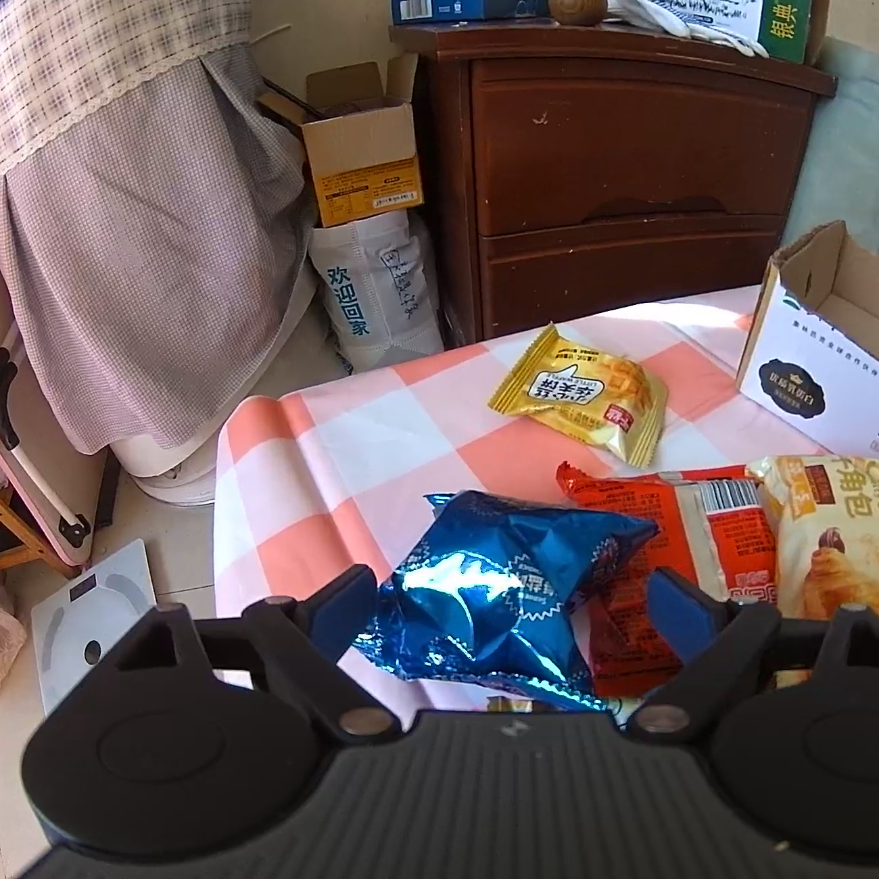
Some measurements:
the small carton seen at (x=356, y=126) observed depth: 450 mm.
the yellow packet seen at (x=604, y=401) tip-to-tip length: 84 mm.
